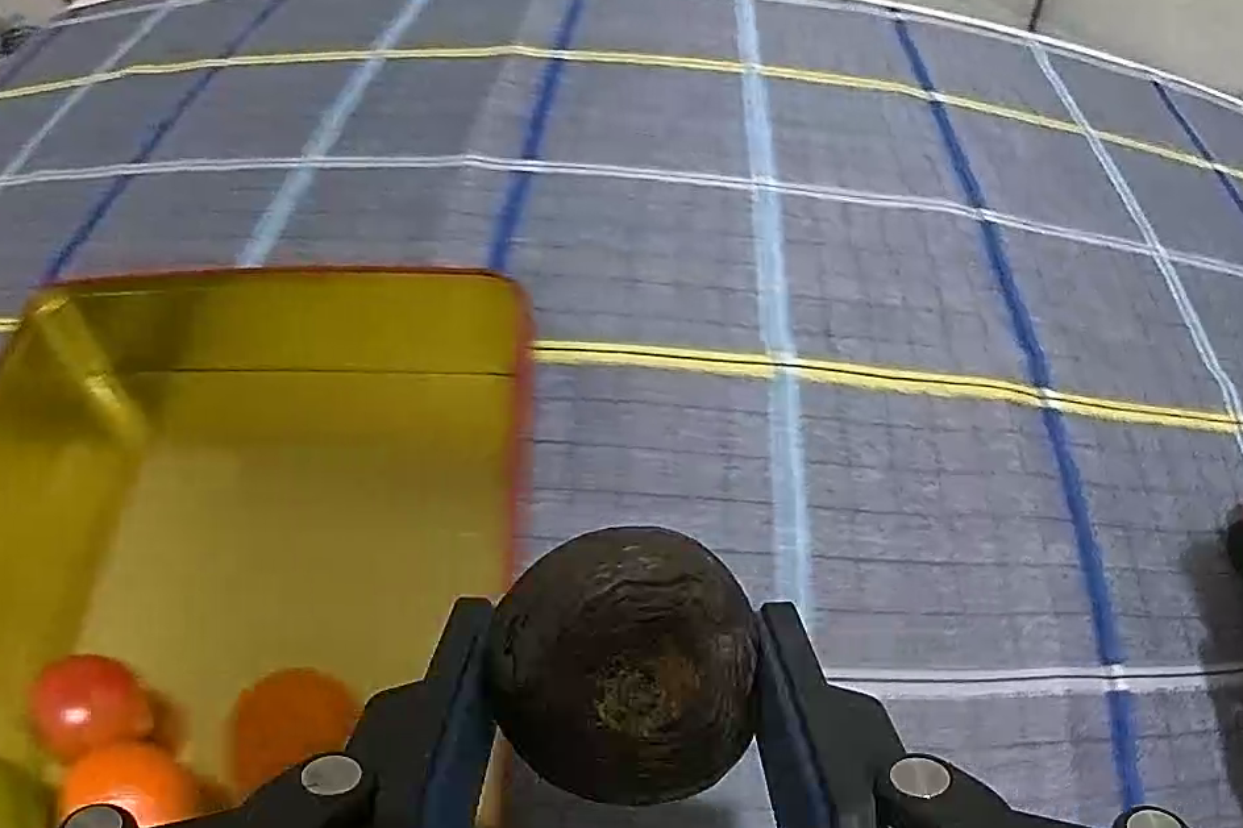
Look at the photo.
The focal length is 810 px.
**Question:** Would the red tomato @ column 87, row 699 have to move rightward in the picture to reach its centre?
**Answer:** yes

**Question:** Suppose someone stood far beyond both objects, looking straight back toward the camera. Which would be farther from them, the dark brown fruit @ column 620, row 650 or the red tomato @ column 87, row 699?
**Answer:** the dark brown fruit

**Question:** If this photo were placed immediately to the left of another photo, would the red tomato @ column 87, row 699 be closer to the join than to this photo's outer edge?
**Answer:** no

